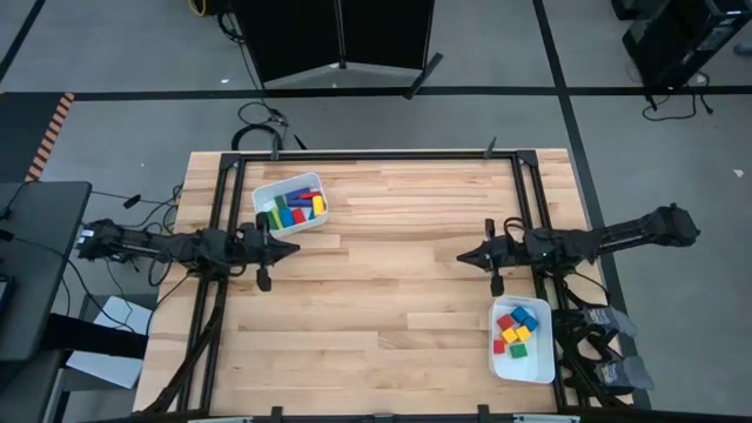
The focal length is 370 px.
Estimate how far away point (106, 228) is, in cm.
84.1
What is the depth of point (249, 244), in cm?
81.8
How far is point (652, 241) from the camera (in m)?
0.859
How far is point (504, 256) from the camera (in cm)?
82.6
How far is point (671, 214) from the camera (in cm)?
83.5
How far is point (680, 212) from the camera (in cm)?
82.8
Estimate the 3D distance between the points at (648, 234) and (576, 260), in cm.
15.2
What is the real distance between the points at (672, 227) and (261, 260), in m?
0.934
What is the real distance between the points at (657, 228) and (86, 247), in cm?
127.5
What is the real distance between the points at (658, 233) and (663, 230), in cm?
1.0
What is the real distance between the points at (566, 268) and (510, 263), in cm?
18.4
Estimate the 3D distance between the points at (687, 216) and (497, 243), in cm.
42.0
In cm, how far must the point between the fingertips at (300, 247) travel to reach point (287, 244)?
3.2
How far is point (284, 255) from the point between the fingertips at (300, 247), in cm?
4.1
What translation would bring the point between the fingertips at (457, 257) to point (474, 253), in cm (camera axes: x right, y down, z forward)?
3.6, -1.4, -1.8
